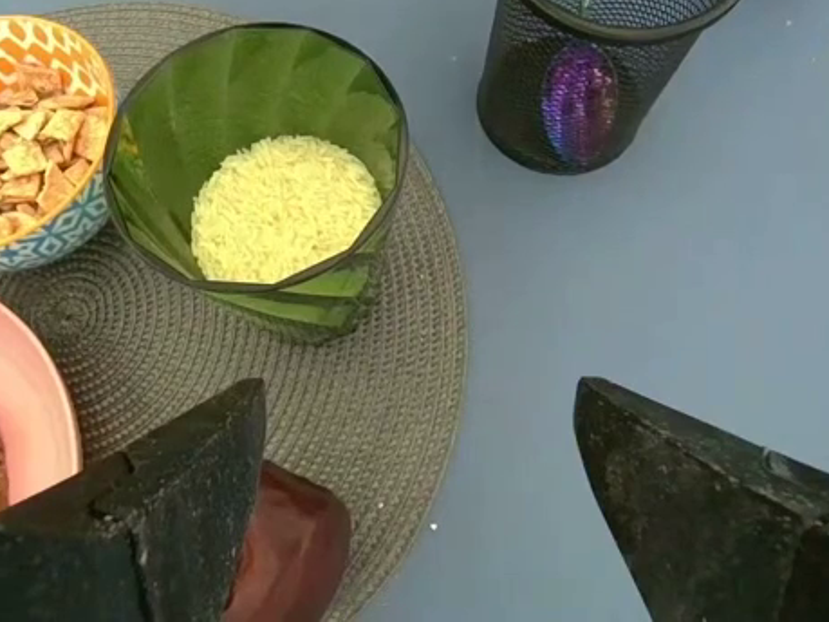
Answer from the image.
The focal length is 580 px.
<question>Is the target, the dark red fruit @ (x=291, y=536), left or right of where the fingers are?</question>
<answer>left</answer>
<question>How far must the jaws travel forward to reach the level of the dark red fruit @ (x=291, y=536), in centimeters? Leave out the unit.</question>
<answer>3.8</answer>
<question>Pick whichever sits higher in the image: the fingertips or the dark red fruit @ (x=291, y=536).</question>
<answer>the fingertips</answer>
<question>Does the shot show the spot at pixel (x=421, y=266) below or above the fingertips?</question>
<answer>above</answer>
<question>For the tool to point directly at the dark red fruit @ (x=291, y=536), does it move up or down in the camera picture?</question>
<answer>down</answer>
